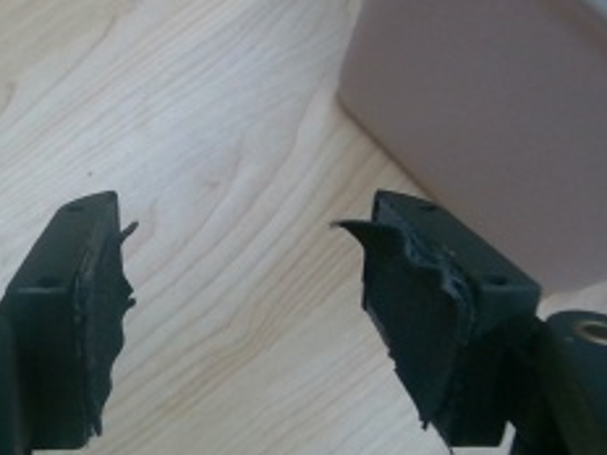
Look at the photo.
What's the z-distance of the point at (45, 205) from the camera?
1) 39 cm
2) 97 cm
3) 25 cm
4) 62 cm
3) 25 cm
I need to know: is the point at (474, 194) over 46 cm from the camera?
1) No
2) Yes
1) No
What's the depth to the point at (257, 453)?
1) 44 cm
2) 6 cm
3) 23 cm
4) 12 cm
3) 23 cm
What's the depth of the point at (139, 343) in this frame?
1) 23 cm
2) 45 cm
1) 23 cm
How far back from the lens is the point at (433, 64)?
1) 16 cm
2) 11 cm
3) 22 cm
3) 22 cm
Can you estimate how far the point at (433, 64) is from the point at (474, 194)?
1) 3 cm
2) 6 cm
2) 6 cm
